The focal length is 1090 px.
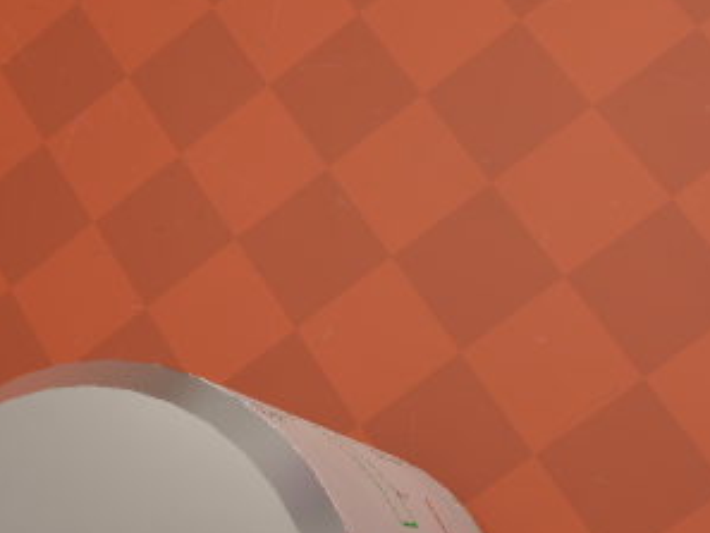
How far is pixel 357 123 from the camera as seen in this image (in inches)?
10.07

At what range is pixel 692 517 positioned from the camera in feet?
0.697

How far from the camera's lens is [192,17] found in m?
0.276

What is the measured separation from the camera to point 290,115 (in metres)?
0.261

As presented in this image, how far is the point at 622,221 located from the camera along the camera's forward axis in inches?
9.14

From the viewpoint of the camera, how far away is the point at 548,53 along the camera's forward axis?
0.247 meters

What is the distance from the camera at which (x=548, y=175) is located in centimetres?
23.9

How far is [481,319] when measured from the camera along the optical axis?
0.235 meters
